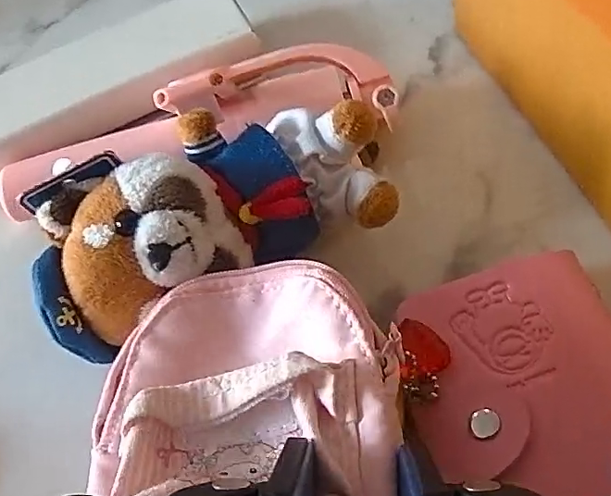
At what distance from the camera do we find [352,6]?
361 mm

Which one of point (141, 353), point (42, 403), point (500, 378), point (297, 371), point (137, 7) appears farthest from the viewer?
point (137, 7)

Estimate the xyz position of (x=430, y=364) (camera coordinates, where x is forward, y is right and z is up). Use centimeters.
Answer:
(21.8, 4.0, -3.7)

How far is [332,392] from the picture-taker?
0.153 meters

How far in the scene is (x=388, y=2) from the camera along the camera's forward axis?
35.9 cm

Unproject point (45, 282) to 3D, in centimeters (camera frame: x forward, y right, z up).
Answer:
(22.5, -8.9, -1.1)

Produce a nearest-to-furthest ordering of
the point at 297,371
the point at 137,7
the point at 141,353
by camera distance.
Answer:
the point at 297,371, the point at 141,353, the point at 137,7

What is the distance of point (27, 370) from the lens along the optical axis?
0.858 feet

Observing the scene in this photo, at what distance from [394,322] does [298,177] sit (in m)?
0.059

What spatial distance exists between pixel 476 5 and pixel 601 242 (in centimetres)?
12.5

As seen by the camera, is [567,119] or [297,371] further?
[567,119]

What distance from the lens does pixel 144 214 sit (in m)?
0.219

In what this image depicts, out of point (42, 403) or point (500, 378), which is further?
point (42, 403)

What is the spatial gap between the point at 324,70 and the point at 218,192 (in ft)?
0.268

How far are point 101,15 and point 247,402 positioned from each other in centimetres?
31.9

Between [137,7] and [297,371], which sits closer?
[297,371]

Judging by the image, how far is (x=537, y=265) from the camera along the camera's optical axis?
238 mm

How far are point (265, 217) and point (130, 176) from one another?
4.8 cm

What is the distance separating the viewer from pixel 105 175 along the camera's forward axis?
23.8 centimetres

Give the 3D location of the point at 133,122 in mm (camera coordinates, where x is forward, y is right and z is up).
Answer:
(320, -82, 60)

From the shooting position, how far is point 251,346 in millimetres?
187

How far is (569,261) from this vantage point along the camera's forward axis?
238 mm

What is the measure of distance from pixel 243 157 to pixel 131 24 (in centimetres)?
14.0
